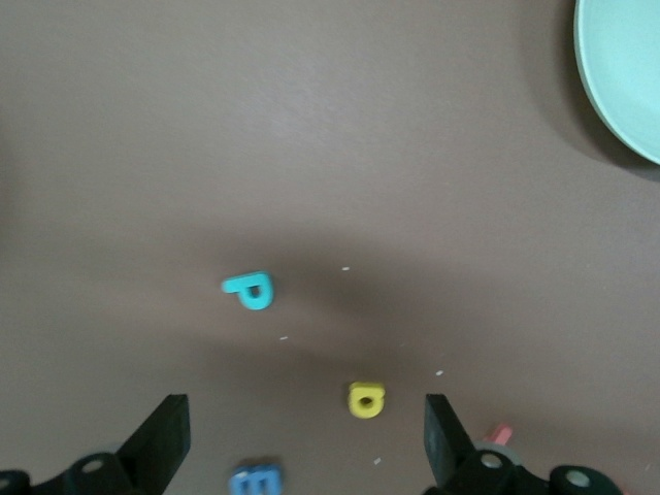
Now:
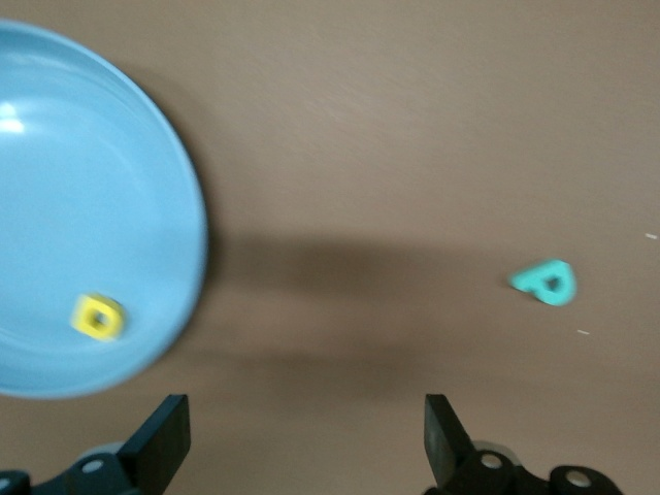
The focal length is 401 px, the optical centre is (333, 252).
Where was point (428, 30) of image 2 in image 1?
[175, 64]
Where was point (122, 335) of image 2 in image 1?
out of view
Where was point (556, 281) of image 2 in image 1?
[257, 289]
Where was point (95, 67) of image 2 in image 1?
out of view
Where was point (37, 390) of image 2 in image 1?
out of view
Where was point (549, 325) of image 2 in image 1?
[254, 327]
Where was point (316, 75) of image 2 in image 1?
[77, 81]
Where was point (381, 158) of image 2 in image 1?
[125, 161]
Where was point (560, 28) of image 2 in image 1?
[282, 86]
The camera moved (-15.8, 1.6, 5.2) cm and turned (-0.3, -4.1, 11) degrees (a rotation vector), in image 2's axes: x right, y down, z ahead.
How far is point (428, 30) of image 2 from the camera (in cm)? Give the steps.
In image 1: (175, 64)
Lens distortion: small
Without the rotation = (175, 64) rotated by (0.3, 4.1, -11) degrees = (175, 97)
Disparity in x = 175 − 428 = -253 px
Pixels from centre = 175 − 333 = -158 px
Depth = (focal length × move right − pixels from centre × move ahead) / disparity = (401 × (-15.8) − (-158) × 5.2) / (-253) = (-6335.8 − (-821.6)) / (-253) = -5514.2 / (-253) = 21.8 cm
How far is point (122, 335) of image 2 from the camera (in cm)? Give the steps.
In image 1: out of view, so can't triangulate
Estimated depth ≈ 23.5 cm
